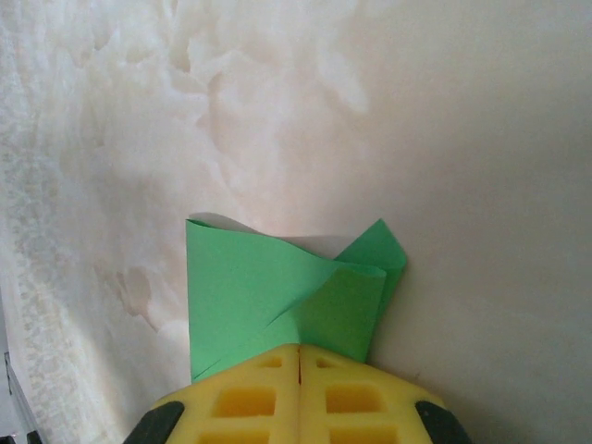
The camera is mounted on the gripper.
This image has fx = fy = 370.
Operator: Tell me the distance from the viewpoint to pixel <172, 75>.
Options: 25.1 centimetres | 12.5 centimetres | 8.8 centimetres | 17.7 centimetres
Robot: 12.5 centimetres
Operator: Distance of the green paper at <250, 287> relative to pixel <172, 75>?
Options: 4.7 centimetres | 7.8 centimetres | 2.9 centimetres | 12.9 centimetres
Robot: 7.8 centimetres
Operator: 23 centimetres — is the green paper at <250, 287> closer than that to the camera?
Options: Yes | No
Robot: Yes
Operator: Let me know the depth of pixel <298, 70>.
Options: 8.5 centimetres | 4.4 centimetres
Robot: 8.5 centimetres
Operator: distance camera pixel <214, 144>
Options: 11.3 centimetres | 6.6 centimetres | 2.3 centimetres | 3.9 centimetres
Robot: 11.3 centimetres
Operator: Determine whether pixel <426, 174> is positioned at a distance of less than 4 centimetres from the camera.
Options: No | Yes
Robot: No
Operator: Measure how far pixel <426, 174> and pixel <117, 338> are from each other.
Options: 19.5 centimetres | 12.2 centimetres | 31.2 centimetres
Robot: 19.5 centimetres
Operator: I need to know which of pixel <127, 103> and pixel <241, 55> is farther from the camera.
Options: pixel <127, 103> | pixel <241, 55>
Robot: pixel <127, 103>
